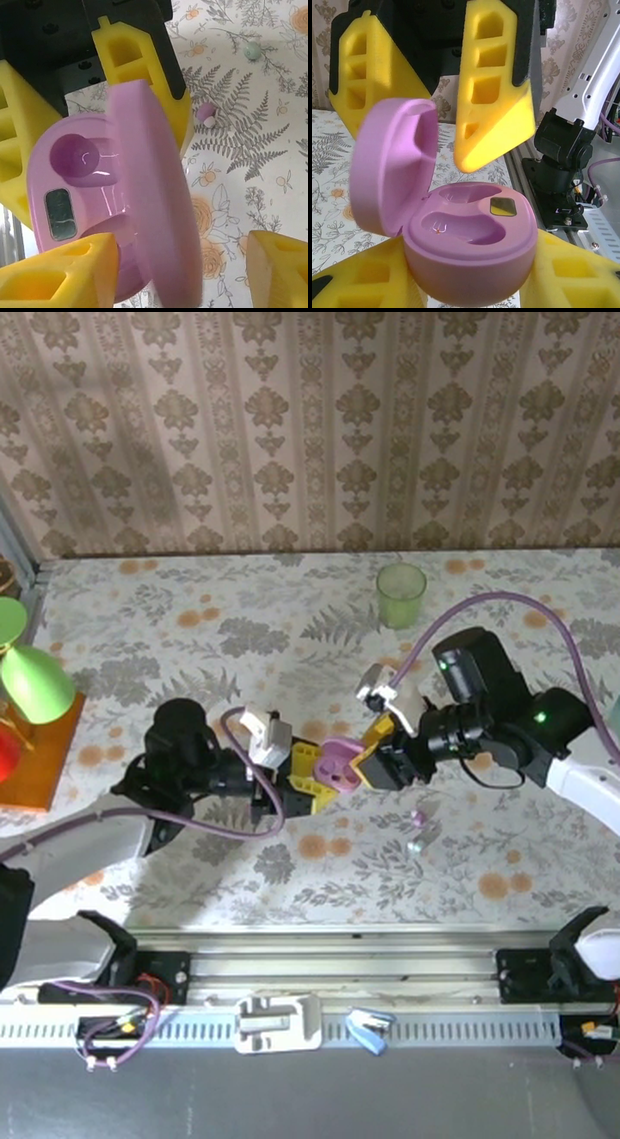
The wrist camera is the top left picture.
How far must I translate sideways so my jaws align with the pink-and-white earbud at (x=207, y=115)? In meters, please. 0.031 to the right
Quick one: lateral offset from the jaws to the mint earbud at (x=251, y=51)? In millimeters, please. 83 to the right
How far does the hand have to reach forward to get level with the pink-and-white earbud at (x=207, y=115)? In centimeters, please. 25.2
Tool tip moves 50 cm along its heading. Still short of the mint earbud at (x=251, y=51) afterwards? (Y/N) N.
